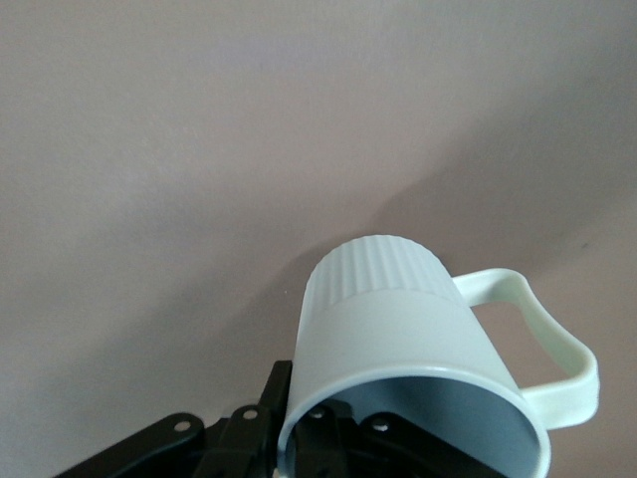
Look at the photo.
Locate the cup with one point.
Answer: (399, 319)
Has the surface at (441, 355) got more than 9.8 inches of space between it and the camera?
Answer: no
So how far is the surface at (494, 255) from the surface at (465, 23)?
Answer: ~5.5 inches
